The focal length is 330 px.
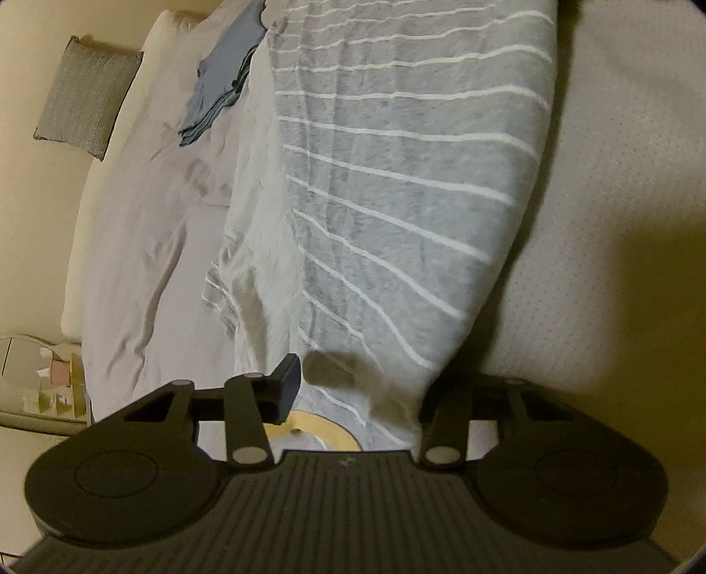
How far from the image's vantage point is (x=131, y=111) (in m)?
0.83

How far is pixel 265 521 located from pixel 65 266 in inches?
65.54

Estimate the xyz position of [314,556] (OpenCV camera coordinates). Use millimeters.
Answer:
(-5, 40, 37)

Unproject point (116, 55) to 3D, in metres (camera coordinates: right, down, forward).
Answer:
(-0.820, -0.813, 0.714)

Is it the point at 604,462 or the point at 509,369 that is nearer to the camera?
the point at 604,462

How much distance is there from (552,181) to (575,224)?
0.056 feet

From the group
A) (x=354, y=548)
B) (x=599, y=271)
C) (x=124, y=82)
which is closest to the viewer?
(x=354, y=548)

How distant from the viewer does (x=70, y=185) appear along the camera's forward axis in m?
0.95

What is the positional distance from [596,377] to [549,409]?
0.02m

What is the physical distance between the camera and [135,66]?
77.5cm

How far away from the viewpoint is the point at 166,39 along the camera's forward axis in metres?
0.75

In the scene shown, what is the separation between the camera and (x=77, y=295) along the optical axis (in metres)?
1.06

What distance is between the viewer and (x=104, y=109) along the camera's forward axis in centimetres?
79.4

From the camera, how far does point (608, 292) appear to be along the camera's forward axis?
79 mm

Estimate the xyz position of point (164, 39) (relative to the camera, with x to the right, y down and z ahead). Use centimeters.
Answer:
(-63.7, -84.5, 74.9)

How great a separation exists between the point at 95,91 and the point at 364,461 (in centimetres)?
134.2

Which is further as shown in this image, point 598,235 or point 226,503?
point 598,235

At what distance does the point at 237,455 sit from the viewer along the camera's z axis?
0.197ft

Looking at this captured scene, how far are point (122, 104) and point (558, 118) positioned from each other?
4.223ft

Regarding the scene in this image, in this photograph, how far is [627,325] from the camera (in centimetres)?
7.3

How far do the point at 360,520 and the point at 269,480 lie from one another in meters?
0.02

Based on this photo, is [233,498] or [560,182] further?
[560,182]

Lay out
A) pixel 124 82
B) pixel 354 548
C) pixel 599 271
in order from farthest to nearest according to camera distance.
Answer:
pixel 124 82 → pixel 599 271 → pixel 354 548
